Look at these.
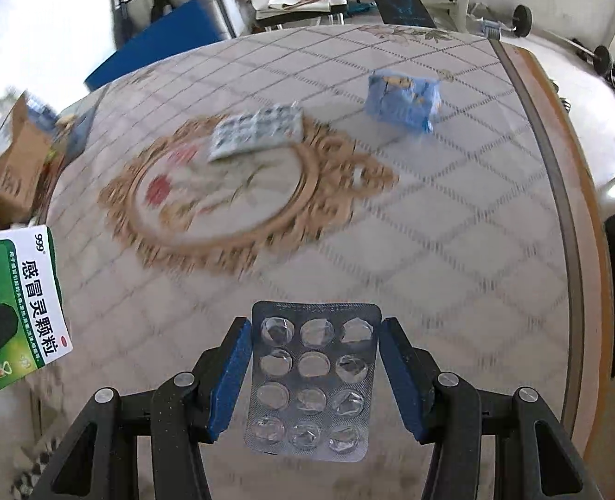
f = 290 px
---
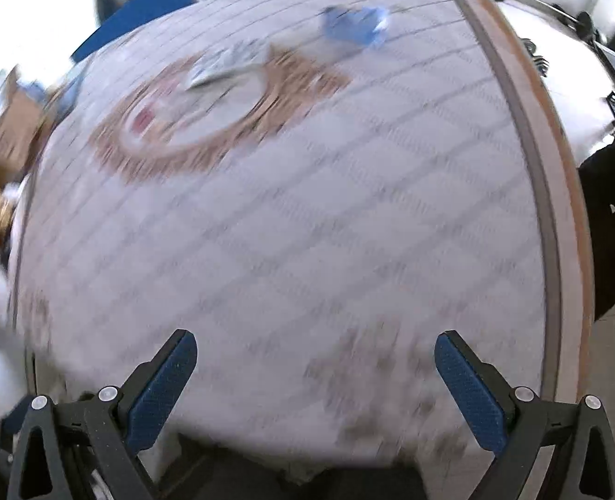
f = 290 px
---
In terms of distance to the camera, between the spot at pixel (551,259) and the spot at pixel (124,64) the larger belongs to the spot at pixel (124,64).
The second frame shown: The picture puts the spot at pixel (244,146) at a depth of 0.283 m.
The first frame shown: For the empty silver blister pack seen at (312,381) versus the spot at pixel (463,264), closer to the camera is the empty silver blister pack seen at (312,381).
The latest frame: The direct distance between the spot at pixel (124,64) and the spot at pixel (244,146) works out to 0.405 m.
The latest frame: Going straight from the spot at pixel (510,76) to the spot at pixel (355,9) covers 0.240 m.
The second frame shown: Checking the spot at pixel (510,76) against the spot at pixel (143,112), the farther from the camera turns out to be the spot at pixel (143,112).
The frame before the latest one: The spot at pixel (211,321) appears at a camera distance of 0.269 m.
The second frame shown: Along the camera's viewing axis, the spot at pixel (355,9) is 0.307 m out.
